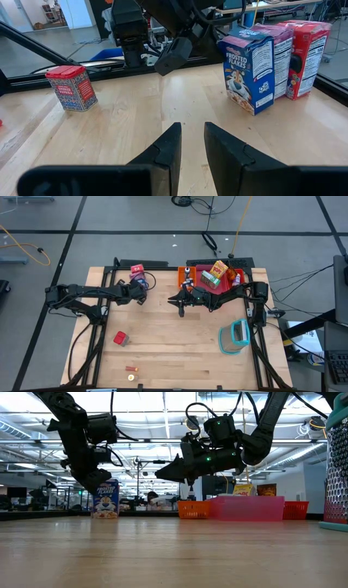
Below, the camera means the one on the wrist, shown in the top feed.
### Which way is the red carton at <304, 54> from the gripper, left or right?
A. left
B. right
B. right

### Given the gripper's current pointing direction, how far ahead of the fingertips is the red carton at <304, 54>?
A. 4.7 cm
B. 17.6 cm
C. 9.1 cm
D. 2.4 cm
B. 17.6 cm

